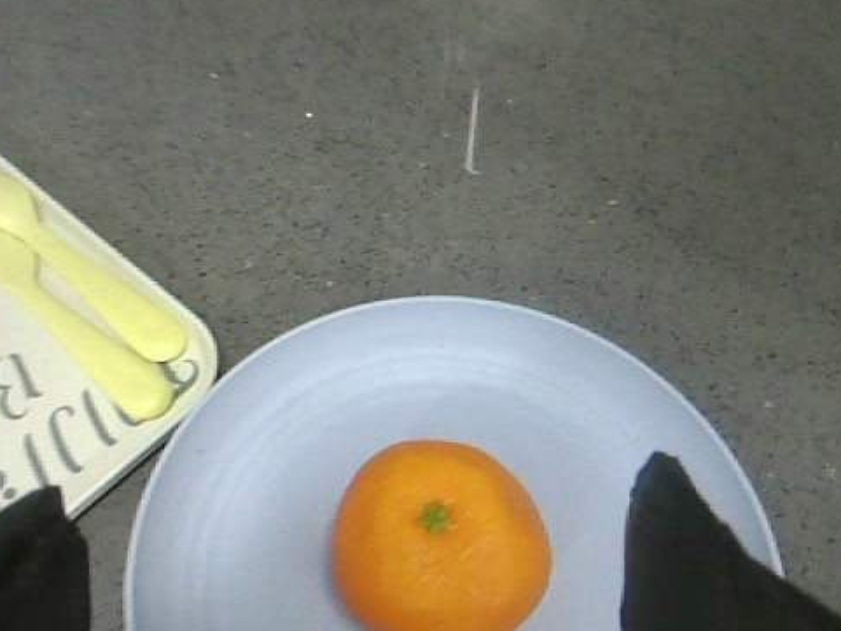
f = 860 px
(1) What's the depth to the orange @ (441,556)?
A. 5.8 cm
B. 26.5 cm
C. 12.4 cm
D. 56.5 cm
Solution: B
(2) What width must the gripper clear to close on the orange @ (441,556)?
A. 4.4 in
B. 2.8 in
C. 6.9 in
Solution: B
